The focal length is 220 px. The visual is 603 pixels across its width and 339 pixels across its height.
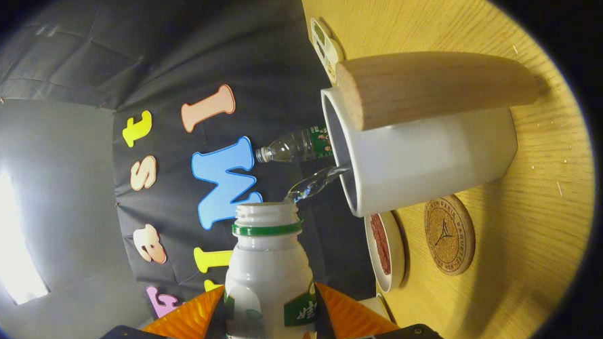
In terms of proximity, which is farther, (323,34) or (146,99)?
(146,99)

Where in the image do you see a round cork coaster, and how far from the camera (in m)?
(450, 234), 0.164 m

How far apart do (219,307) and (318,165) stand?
2.244 feet

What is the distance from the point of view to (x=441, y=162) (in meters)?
0.079

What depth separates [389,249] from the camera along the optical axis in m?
0.276

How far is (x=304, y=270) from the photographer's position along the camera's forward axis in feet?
0.340

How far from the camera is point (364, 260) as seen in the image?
683 mm

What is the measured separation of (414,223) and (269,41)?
95.2cm

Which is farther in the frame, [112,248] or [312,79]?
[112,248]

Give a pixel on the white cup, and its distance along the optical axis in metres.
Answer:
[424,158], 0.079 metres

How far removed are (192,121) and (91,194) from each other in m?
0.974

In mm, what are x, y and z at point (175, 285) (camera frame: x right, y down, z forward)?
(-623, 649, 833)

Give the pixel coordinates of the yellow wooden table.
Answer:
[540, 229]

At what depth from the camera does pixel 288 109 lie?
2.659 feet

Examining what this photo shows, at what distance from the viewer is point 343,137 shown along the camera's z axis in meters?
0.138

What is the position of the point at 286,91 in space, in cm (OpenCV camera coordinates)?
(-4.8, -35.1, 81.6)

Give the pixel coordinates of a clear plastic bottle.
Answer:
[299, 144]

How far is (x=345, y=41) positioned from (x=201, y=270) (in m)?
1.043

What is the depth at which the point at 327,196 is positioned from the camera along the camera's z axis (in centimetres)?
73.5

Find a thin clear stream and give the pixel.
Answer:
(316, 182)

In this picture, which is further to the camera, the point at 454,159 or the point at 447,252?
the point at 447,252

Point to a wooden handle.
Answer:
(431, 83)

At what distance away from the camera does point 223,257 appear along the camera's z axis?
2.622 feet
